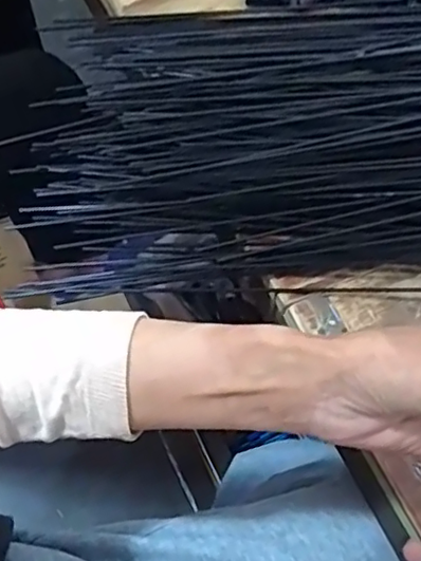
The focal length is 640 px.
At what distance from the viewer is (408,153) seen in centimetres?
45.4

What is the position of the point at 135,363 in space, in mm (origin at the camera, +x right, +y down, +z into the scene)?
(-39, 45, 329)

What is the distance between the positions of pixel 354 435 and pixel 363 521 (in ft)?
0.480

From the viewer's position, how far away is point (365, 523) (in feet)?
1.375

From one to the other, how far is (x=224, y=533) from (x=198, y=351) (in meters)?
0.174

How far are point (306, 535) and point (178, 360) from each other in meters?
0.173

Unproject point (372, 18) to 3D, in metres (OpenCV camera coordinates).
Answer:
(0.129, -0.207, 0.555)

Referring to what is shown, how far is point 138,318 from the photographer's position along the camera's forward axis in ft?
1.144

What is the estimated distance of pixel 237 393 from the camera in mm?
318

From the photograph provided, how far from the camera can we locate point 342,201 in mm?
447

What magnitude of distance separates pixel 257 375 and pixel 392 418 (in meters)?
0.068

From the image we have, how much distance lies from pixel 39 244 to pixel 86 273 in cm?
3.8

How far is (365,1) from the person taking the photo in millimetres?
571

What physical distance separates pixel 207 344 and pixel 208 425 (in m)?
0.043

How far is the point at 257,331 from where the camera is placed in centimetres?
32.3

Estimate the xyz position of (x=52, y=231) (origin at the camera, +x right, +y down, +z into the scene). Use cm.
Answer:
(-11.2, -3.2, 45.1)

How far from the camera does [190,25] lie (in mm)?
559

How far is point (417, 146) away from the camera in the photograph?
0.456 m
